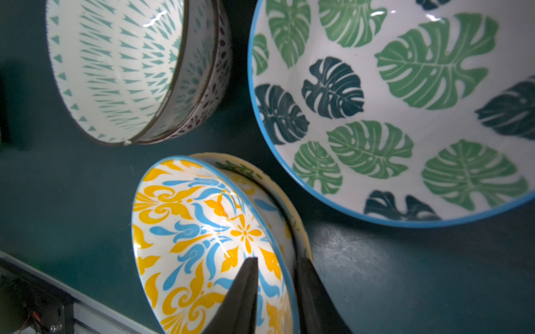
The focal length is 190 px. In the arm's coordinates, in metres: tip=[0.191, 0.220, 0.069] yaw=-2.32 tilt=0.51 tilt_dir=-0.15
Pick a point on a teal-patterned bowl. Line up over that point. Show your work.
Teal-patterned bowl: at (393, 88)
Where the gripper would land: (298, 228)
Error right in the picture ~ 0.058 m
Error up in the picture ~ 0.092 m
Picture right, in the arm's axes = (cos(yaw), sin(yaw)) = (cos(-2.32), sin(-2.32)) = (-0.681, -0.732)
Picture up, in the arm's axes = (-sin(yaw), cos(yaw)) = (0.732, -0.681)
Move = error right * picture right + error up * picture up = 0.058 * (-0.681, -0.732) + 0.092 * (0.732, -0.681) = (0.028, -0.105) m
Target = tip + move = (0.191, 0.220) + (0.028, -0.105) = (0.219, 0.115) m
Distance to move = sqrt(0.028**2 + (-0.105)**2) = 0.109 m
Lined up before moving (within 0.02 m)? 0.109 >= 0.02, so no
